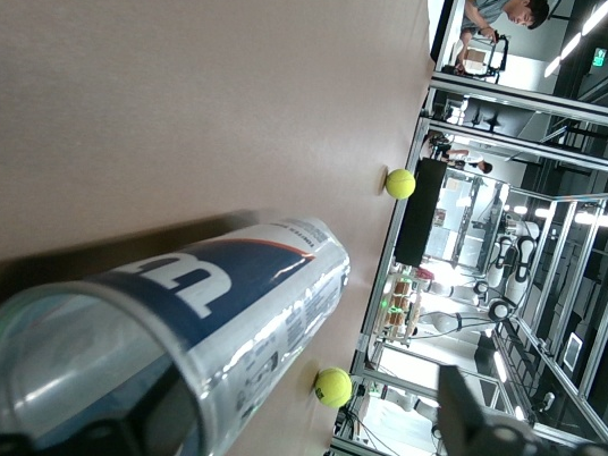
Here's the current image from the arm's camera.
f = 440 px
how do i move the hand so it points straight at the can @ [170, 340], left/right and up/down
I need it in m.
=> left by 0.038, up by 0.034
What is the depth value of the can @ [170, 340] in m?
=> 0.121
